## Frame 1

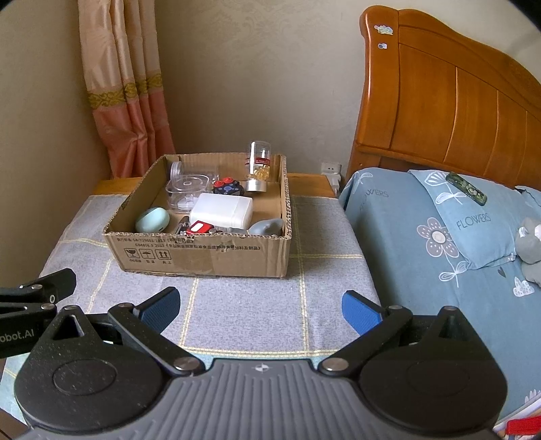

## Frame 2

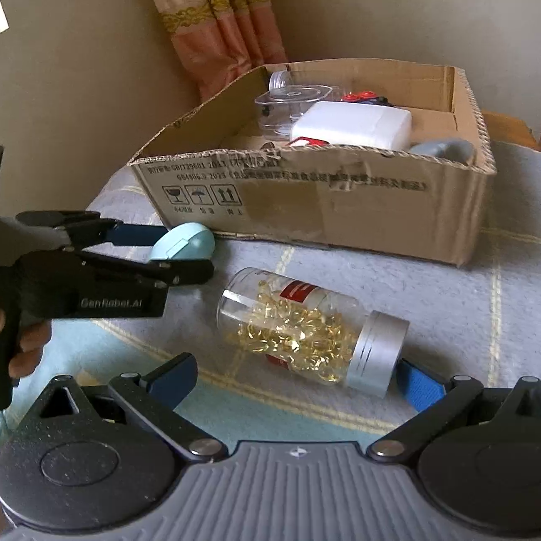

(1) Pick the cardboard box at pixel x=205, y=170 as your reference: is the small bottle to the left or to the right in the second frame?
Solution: Right.
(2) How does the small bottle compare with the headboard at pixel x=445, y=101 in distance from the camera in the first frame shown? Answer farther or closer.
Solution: Closer.
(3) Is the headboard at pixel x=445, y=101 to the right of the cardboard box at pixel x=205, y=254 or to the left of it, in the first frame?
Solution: Right.
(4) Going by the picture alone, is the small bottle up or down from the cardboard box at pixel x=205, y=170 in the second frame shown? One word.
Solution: Down.
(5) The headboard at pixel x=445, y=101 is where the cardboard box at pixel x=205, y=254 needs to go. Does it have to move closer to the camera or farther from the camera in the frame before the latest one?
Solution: Farther.
